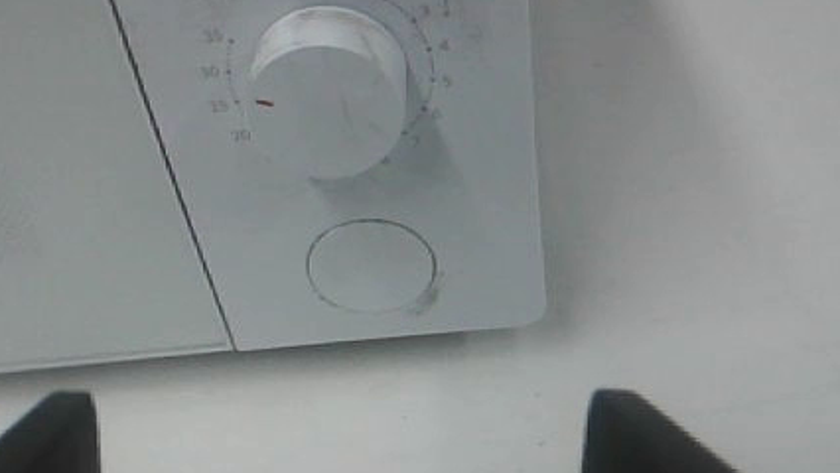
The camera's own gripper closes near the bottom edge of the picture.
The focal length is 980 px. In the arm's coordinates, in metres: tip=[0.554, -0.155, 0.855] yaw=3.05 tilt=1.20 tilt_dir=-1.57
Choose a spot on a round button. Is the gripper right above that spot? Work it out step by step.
Round button: pixel (369, 263)
Going straight down, the gripper lands: below the image
Error right in the image ≈ -0.010 m
Error up in the image ≈ 0.119 m
Image right, in the arm's axes = (cos(yaw), sin(yaw)) = (cos(3.05), sin(3.05)) = (-0.996, 0.091)
Image up, in the arm's axes = (-sin(yaw), cos(yaw)) = (-0.091, -0.996)
Move = error right · image right + error up · image up = -0.010 · (-0.996, 0.091) + 0.119 · (-0.091, -0.996) = (-0.001, -0.119) m
Target = tip + move = (0.554, -0.155) + (-0.001, -0.119) = (0.553, -0.274) m
Length of the move = √((-0.001)² + (-0.119)²) = 0.119 m
Lined up (within 0.02 m)? 0.119 ≥ 0.02, so no
